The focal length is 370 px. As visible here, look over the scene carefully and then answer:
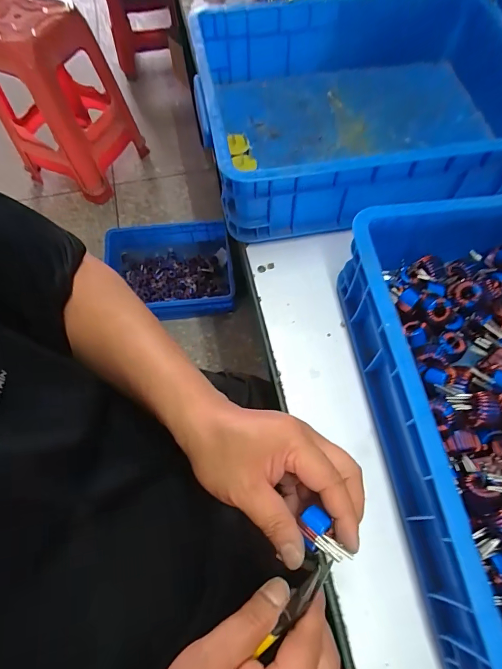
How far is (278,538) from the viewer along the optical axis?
0.227m

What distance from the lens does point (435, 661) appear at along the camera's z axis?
0.263 meters

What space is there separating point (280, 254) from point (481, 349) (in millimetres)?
257

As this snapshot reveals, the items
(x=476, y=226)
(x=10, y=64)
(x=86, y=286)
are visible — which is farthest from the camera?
(x=10, y=64)

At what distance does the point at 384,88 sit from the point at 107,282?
556 millimetres

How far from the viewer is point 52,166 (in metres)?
1.596

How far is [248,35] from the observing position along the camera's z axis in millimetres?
577

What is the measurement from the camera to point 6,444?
19.4 cm

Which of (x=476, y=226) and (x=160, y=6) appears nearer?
(x=476, y=226)

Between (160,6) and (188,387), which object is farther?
(160,6)

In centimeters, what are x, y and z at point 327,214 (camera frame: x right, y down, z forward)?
(9.5, -14.3, 45.8)

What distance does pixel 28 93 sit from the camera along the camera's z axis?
1369 millimetres

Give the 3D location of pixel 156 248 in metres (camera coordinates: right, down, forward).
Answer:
(-0.353, -0.317, 1.475)

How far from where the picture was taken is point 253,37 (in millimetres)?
574

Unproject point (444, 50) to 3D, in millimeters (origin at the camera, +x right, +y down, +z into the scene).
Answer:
(312, -448, 614)

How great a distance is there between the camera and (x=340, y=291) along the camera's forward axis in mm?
435

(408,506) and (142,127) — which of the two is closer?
(408,506)

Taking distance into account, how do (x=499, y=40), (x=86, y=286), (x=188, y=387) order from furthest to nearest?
(x=499, y=40)
(x=86, y=286)
(x=188, y=387)

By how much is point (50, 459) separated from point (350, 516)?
18.4cm

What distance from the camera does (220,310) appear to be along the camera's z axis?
1.300 meters

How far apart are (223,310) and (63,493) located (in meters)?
1.097

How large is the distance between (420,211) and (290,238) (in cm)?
15.9

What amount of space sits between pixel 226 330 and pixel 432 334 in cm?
96.0
